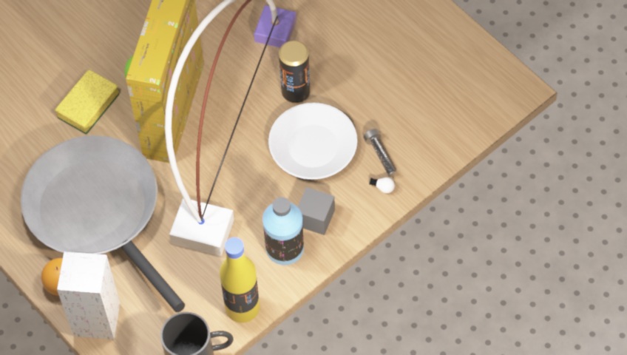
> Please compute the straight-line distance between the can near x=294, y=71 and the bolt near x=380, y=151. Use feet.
0.7 feet.
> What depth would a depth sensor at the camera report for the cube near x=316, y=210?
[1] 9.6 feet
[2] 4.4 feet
[1] 9.6 feet
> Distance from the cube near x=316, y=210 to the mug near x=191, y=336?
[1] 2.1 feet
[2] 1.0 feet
[2] 1.0 feet
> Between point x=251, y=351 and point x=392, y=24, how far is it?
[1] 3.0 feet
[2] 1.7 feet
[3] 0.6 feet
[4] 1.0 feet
[1] 3.0 feet
